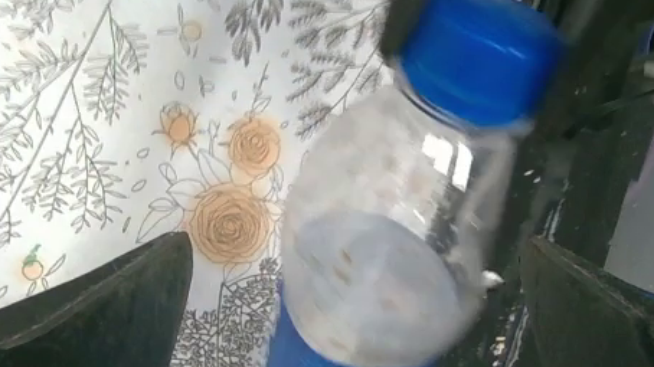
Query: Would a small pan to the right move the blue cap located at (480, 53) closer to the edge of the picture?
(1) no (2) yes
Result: 1
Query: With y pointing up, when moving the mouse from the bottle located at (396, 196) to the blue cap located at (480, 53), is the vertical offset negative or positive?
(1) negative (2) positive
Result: 2
